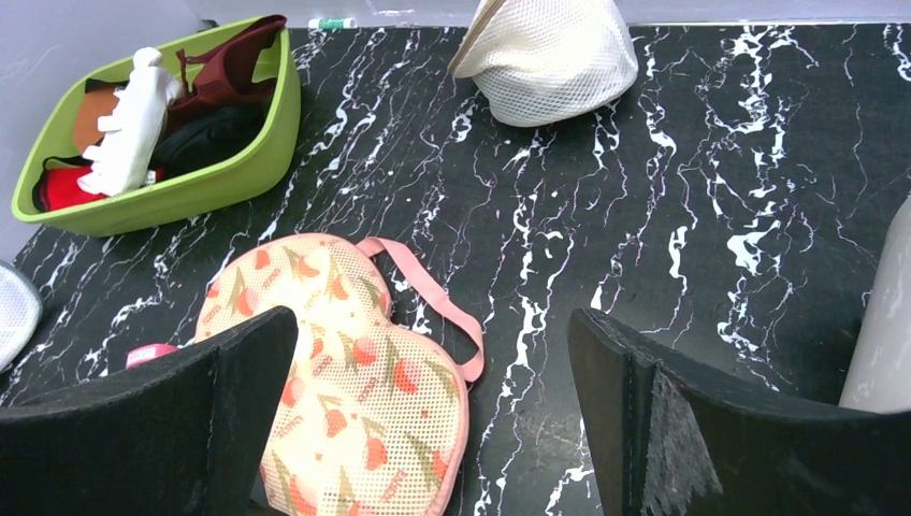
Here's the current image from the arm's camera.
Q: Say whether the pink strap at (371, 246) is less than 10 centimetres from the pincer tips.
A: no
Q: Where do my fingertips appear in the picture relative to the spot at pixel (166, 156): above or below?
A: below
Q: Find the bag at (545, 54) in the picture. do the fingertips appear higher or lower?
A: lower
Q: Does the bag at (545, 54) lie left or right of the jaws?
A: right
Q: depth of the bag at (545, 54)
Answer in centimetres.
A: 44.2 centimetres
